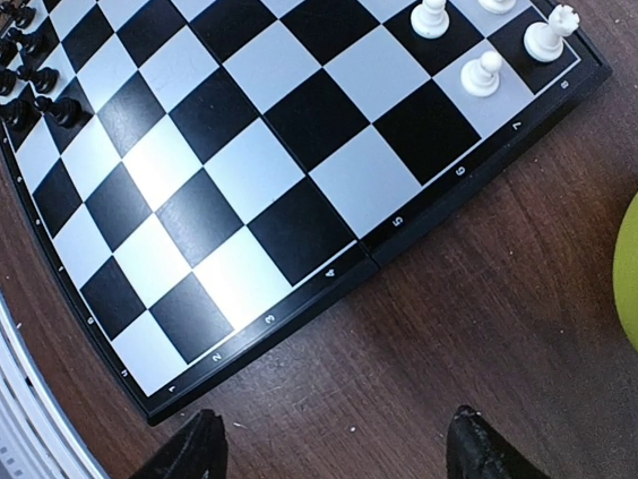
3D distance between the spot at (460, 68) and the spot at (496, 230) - 70 millimetres
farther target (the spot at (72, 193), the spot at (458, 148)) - the spot at (72, 193)
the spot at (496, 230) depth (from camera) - 155 millimetres
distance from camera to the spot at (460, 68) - 137 millimetres
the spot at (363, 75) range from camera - 144 millimetres
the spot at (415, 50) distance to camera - 140 millimetres
